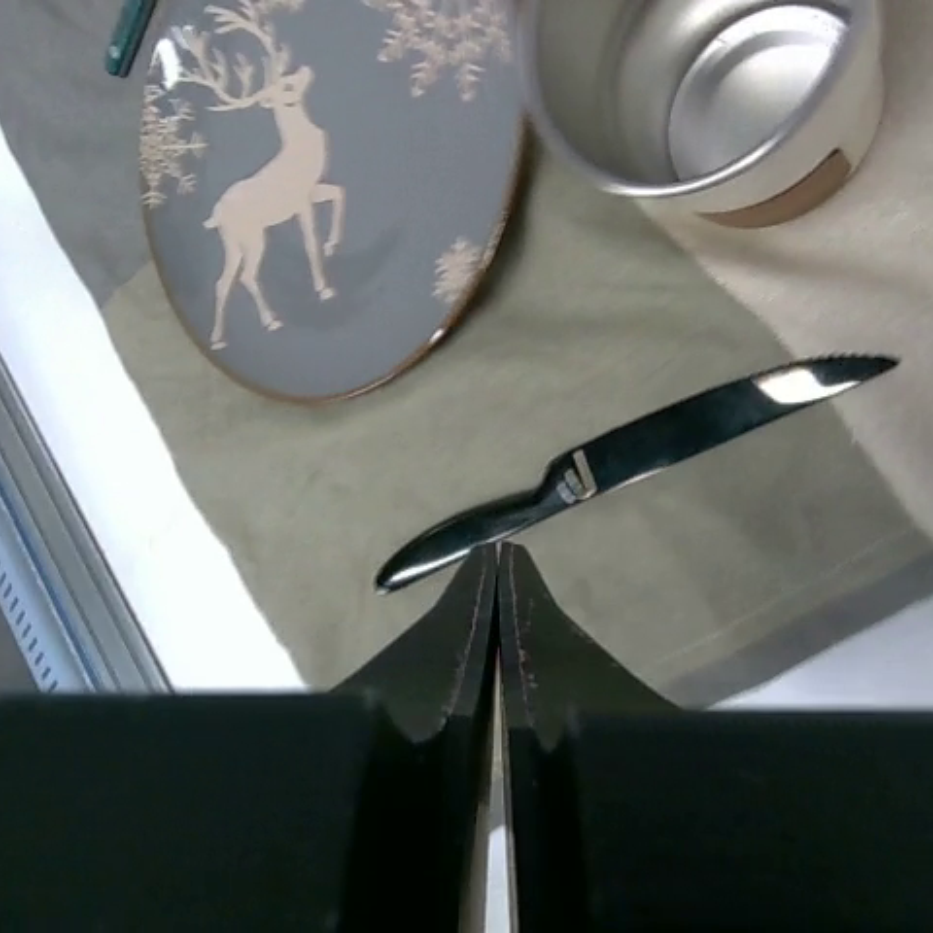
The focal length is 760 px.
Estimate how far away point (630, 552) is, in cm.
26.4
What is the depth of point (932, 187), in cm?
20.4
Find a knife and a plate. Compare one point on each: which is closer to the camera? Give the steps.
Knife: pixel (741, 407), depth: about 23.7 cm
Plate: pixel (331, 144), depth: about 31.5 cm
Comparison: 23.7 < 31.5
Closer: knife
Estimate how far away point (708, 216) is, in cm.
23.0
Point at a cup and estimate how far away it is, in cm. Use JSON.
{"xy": [731, 111], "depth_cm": 23.6}
